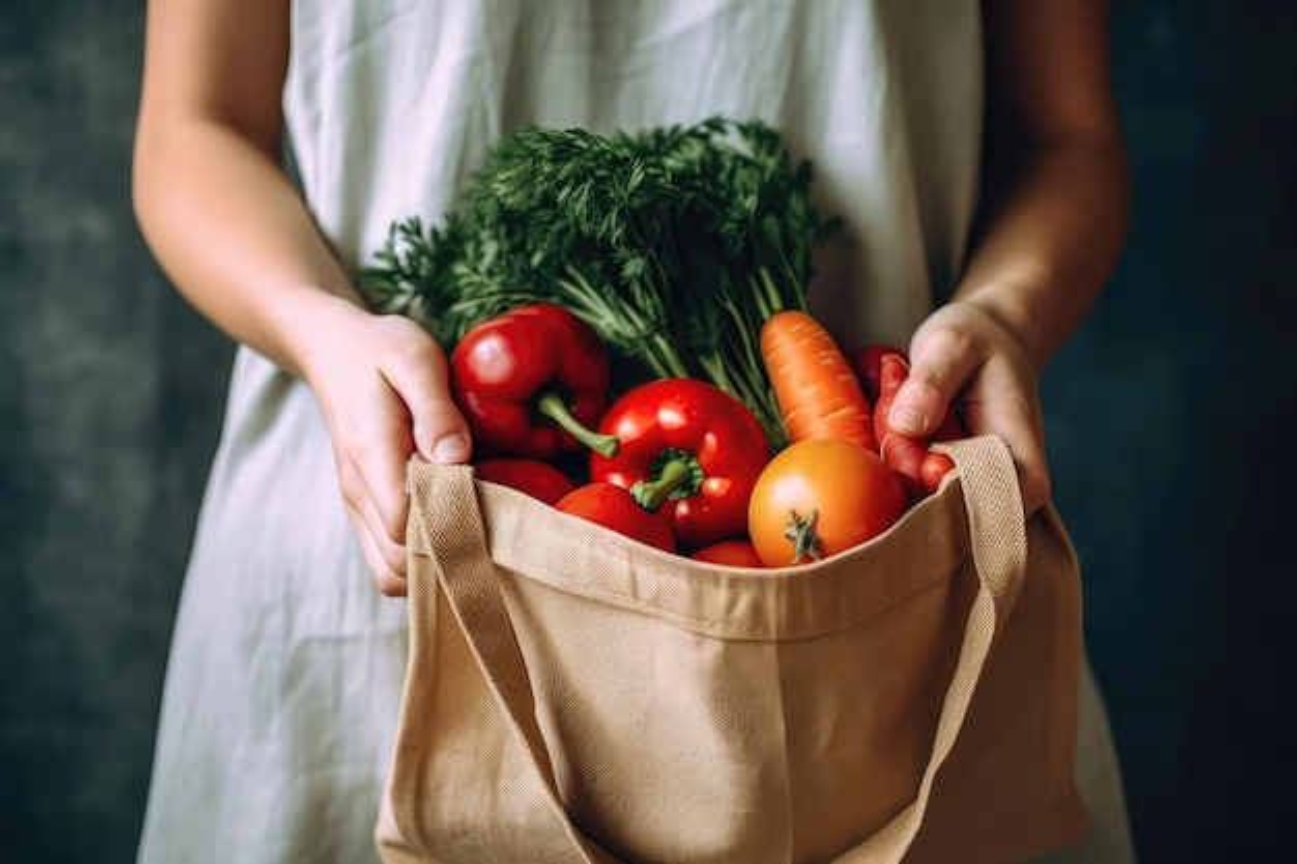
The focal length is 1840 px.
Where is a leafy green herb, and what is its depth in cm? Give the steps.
Pixel: (622, 247)
Edges: (378, 251), (813, 247)
Size in the image = sqrt((813 - 378)^2 + (251 - 247)^2) = 435 px
Real size ≈ 22.6 cm
Distance from the camera = focal length * real size / size in the image = 1840 * 22.6 / 435 = 95.6 cm
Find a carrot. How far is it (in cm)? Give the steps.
Pixel: (815, 382)
Edges: (771, 315), (873, 450)
Size in the image = sqrt((873 - 771)^2 + (450 - 315)^2) = 169 px
Real size ≈ 8.3 cm
Distance from the camera = focal length * real size / size in the image = 1840 * 8.3 / 169 = 90.4 cm
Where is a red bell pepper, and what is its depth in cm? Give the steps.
Pixel: (686, 456)
Edges: (622, 396), (746, 516)
Size in the image = sqrt((746 - 622)^2 + (516 - 396)^2) = 173 px
Real size ≈ 8.2 cm
Distance from the camera = focal length * real size / size in the image = 1840 * 8.2 / 173 = 87.2 cm
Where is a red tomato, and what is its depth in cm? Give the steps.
Pixel: (821, 502)
Edges: (748, 527), (894, 475)
Size in the image = sqrt((894 - 748)^2 + (527 - 475)^2) = 155 px
Real size ≈ 6.8 cm
Distance from the camera = focal length * real size / size in the image = 1840 * 6.8 / 155 = 80.7 cm
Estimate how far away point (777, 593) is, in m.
0.764
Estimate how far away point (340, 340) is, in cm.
88.7
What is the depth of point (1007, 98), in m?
1.093
